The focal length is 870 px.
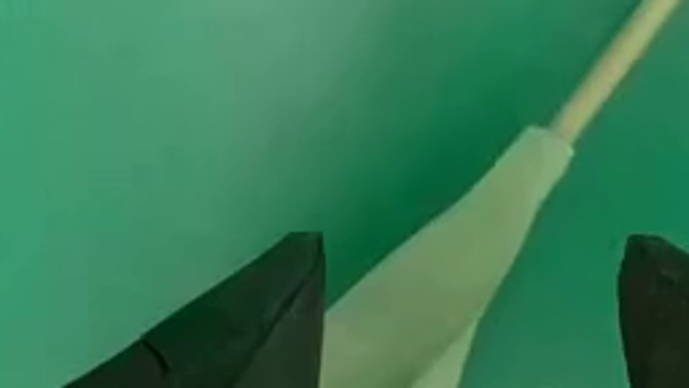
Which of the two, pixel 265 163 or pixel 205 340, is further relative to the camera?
pixel 265 163

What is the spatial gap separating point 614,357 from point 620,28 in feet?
0.172

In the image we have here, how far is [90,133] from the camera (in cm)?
14.1

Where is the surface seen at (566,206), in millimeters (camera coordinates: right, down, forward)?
(35, 2, 136)

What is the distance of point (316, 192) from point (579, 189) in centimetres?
4.2

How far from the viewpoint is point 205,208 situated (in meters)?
0.142

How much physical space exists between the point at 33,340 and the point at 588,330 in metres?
0.090

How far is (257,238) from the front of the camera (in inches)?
5.59

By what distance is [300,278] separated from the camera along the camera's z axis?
9.2 centimetres

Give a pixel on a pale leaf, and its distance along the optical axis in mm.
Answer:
[445,300], 132 mm

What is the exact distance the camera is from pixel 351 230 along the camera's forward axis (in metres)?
0.140

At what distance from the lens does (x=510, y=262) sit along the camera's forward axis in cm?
13.4

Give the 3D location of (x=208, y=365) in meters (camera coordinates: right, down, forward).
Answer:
(-0.011, 0.014, 0.072)

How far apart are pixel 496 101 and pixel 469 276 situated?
0.027m

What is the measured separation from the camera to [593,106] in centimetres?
13.2

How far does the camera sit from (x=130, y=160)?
14.2 centimetres

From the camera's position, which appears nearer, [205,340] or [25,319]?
[205,340]
